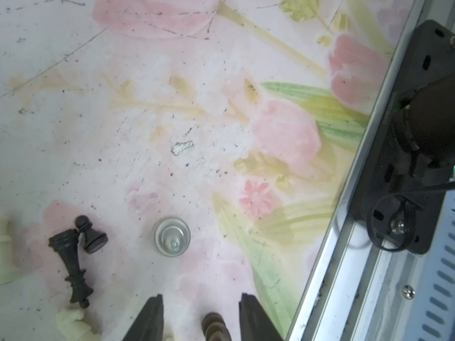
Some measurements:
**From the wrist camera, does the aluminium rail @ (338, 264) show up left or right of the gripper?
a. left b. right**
b. right

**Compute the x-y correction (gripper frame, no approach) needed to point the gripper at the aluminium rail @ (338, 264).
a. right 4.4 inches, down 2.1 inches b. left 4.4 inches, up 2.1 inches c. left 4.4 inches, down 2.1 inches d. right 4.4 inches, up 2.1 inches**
a. right 4.4 inches, down 2.1 inches

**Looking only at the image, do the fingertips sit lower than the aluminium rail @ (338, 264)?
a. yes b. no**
a. yes

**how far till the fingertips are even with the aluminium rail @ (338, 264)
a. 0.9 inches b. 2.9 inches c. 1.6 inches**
b. 2.9 inches

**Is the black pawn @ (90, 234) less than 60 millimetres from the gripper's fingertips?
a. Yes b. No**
b. No

